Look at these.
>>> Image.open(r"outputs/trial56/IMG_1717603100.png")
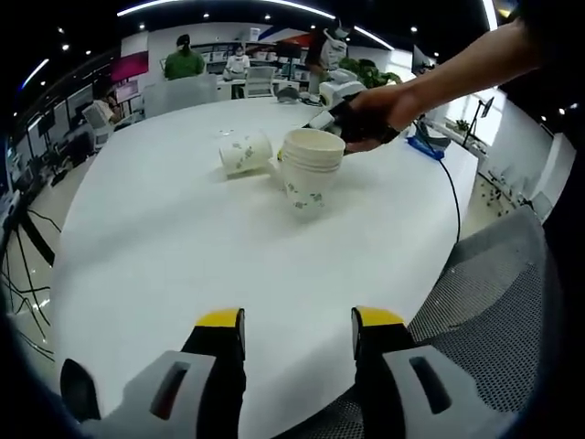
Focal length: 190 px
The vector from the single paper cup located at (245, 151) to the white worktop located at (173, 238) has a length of eighteen centimetres.
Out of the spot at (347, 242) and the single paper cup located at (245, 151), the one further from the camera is the single paper cup located at (245, 151).
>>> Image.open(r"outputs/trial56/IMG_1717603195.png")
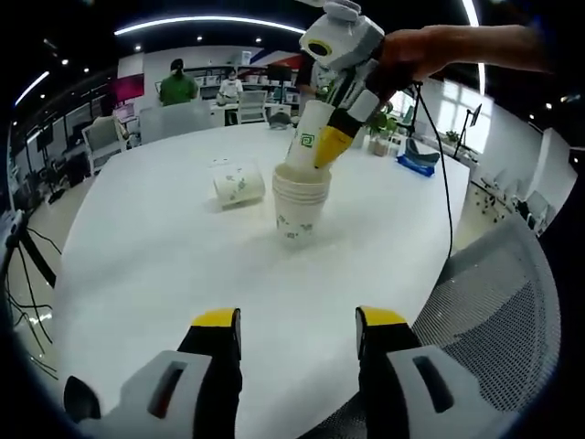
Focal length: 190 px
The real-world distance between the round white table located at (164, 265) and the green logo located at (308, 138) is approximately twenty-five centimetres.
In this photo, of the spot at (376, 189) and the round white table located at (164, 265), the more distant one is the spot at (376, 189).
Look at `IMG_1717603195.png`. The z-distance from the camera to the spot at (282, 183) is twenty-two centimetres.
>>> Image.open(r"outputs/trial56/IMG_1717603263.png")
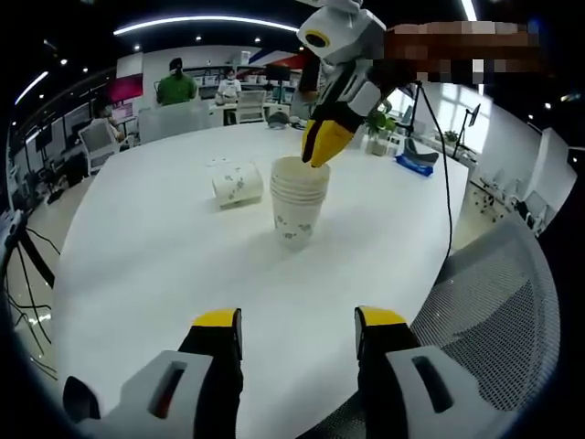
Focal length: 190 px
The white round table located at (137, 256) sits twenty-two centimetres from the camera.
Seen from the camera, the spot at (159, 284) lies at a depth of twenty centimetres.
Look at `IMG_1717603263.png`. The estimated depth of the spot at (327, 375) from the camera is fourteen centimetres.
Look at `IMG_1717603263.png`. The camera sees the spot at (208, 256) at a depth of twenty-five centimetres.
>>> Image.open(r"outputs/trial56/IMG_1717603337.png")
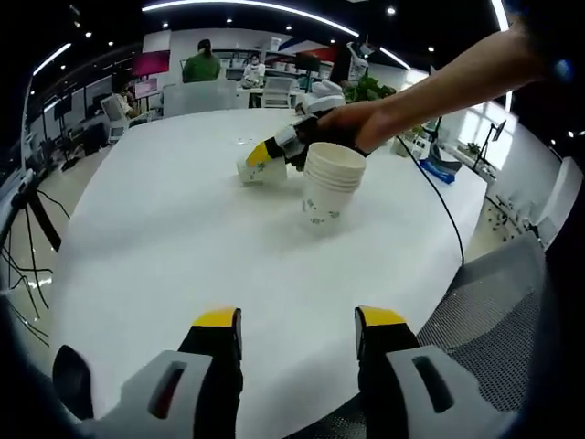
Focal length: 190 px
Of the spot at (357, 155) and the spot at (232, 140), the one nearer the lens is the spot at (357, 155).
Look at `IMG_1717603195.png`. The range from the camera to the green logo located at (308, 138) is twenty centimetres.
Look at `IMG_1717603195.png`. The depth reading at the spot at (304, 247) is twenty-eight centimetres.
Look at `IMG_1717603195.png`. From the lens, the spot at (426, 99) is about three hundred seventy-five centimetres away.
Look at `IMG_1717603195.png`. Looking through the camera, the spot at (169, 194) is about thirty-seven centimetres away.
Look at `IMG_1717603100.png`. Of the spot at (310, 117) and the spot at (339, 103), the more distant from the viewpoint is the spot at (310, 117).
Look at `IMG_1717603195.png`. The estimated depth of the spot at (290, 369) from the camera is fifteen centimetres.
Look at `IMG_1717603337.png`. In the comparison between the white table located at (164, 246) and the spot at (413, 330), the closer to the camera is the spot at (413, 330).
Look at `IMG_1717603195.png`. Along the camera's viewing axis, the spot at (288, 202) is twenty-three centimetres out.
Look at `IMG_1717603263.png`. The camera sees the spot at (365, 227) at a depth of thirty-four centimetres.
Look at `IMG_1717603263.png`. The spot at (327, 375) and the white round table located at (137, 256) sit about thirty centimetres from each other.
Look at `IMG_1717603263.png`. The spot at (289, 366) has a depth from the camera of fifteen centimetres.
